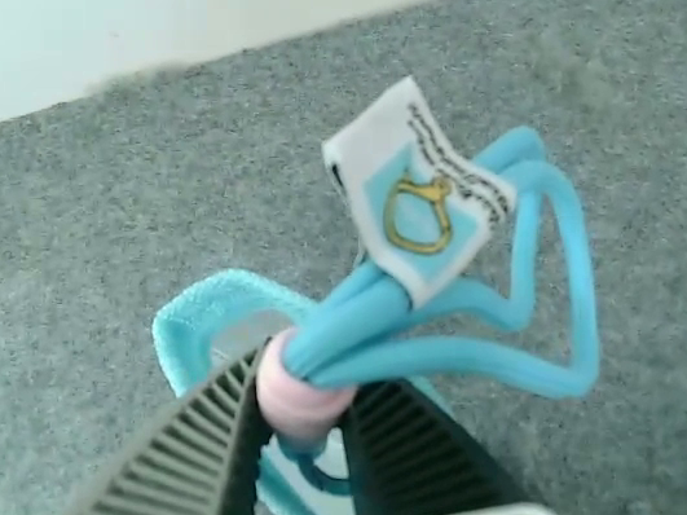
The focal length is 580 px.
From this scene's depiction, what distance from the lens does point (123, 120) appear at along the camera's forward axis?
13.34 inches

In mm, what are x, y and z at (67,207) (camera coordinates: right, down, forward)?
(-150, -27, 323)

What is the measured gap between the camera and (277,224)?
31.1cm

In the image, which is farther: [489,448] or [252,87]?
[252,87]

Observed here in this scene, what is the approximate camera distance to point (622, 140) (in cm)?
31.6

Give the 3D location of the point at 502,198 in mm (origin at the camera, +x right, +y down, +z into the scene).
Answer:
(29, -11, 107)

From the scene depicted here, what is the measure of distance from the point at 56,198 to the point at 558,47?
0.29 meters

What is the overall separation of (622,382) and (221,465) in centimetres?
24.3

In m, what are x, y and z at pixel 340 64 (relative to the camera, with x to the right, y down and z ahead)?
(-0.001, -0.110, 0.339)

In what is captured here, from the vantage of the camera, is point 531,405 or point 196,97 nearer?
point 531,405

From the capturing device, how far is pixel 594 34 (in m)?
0.34

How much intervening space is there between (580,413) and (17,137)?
336 millimetres

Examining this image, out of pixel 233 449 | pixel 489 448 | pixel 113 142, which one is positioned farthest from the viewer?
pixel 113 142

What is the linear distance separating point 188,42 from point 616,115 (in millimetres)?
246

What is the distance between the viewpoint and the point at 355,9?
350 millimetres

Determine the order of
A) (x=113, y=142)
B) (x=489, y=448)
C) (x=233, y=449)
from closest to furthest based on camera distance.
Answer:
(x=233, y=449), (x=489, y=448), (x=113, y=142)

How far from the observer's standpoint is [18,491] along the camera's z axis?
0.918 ft

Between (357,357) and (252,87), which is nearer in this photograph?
(357,357)

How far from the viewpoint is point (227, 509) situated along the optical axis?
8.5 centimetres

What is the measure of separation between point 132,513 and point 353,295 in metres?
0.05

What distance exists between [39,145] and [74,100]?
0.03 metres

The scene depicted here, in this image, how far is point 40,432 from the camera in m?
0.29

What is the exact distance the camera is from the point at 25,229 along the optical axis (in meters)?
0.32
